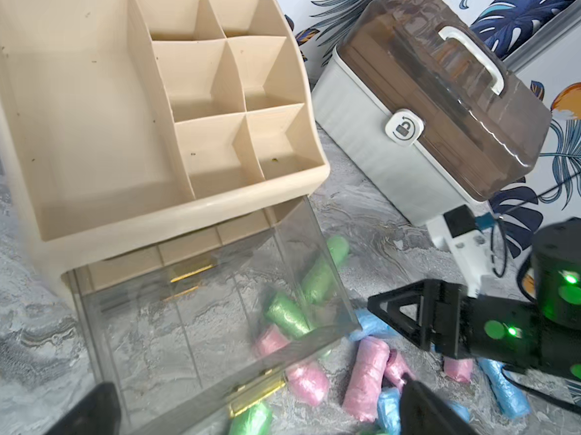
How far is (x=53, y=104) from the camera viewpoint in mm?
208

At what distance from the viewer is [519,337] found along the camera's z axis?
0.315 m

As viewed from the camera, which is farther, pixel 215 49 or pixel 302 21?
pixel 302 21

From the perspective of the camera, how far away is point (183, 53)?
21.7 cm

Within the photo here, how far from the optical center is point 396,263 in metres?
0.593

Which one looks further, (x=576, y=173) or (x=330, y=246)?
(x=576, y=173)

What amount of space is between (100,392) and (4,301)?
36.7 centimetres

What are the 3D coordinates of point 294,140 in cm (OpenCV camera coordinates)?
(0.2, -6.0, 27.6)

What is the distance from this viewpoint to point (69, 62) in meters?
0.223

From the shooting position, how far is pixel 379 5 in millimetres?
486

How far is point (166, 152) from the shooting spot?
231 millimetres

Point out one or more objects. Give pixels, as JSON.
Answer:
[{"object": "clear drawer", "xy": [165, 359]}]

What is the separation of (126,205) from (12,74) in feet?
0.369

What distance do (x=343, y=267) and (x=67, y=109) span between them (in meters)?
0.428

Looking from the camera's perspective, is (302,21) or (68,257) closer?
(68,257)

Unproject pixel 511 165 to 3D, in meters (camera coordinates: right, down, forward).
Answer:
(0.303, -0.068, 0.486)

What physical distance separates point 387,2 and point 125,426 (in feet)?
1.844

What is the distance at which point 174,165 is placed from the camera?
224 millimetres
